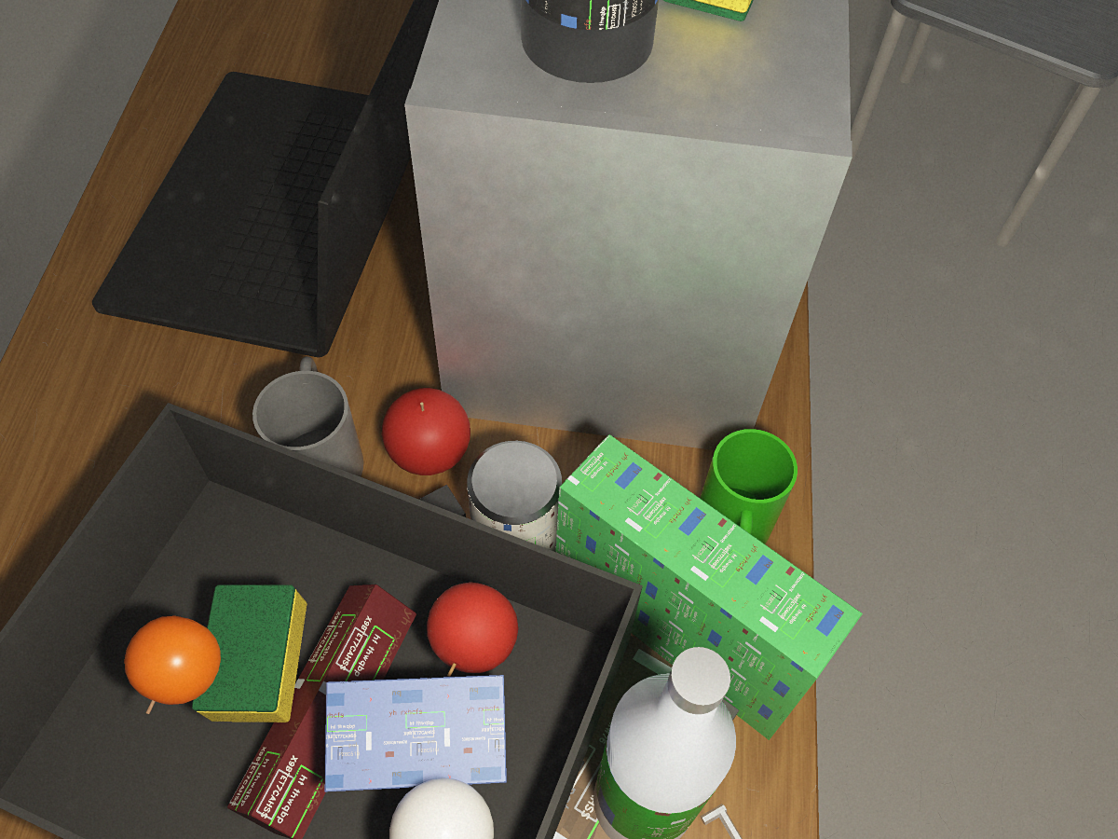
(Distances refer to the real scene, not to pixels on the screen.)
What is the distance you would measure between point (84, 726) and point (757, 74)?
0.690 m

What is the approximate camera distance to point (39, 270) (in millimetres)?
2126

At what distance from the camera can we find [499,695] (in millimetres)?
698

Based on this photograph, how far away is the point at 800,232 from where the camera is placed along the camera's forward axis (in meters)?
0.688

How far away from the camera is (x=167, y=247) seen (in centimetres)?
103.4

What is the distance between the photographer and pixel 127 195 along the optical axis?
1.086m

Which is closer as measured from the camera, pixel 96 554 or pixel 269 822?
pixel 269 822

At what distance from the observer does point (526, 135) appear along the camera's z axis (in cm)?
64.9

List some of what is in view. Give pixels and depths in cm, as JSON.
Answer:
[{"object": "sponge", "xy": [254, 653], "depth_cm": 74.0}, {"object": "laptop", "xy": [263, 208], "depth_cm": 106.5}]

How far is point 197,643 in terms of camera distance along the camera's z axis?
694 millimetres

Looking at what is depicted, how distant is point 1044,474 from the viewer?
193.3 centimetres

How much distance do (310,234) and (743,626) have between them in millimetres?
616

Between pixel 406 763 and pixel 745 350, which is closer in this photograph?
pixel 406 763

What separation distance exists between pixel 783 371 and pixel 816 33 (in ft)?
1.216

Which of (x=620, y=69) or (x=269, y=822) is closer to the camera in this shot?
(x=620, y=69)

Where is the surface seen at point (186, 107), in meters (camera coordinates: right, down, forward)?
(-0.422, -0.353, 1.158)

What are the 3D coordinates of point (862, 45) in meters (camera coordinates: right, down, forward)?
(0.765, -0.944, 2.577)

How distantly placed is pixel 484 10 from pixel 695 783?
0.514 metres
